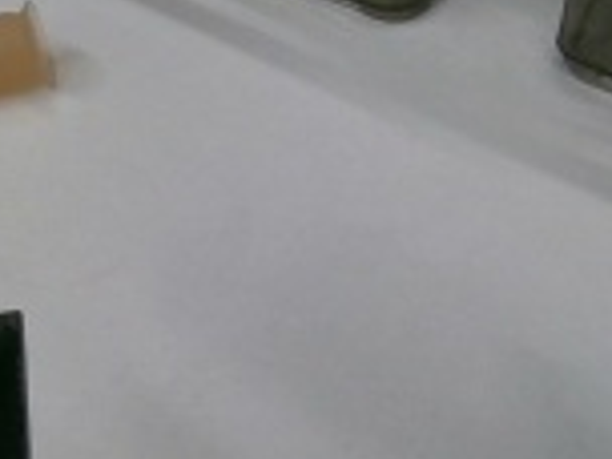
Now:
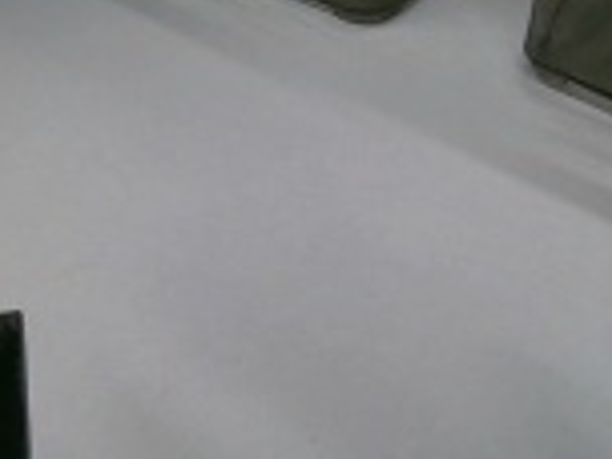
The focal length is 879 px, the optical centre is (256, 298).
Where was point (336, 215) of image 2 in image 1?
[367, 215]
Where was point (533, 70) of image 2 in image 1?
[566, 65]
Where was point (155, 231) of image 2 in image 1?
[183, 234]
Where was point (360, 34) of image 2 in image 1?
[387, 30]
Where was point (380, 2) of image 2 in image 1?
out of view
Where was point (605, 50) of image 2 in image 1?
out of view
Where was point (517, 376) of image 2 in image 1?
[556, 378]
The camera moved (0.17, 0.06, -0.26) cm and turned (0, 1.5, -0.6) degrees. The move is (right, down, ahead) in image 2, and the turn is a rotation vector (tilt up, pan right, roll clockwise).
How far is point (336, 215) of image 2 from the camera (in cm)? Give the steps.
Same point in image 1: (367, 215)
Lens distortion: small
With the camera's turn undone = (367, 215) rotated by (0, -1.5, 0.6) degrees = (345, 216)
Disparity in x = 345 - 336 = 9 px, too small to triangulate
Depth by eye ≈ 18.6 cm
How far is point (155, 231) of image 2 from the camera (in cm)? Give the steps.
Same point in image 1: (183, 234)
Lens distortion: small
With the camera's turn undone = (183, 234) rotated by (0, -1.5, 0.6) degrees = (160, 233)
Disparity in x = 160 - 155 = 5 px, too small to triangulate
Depth by eye ≈ 18.8 cm
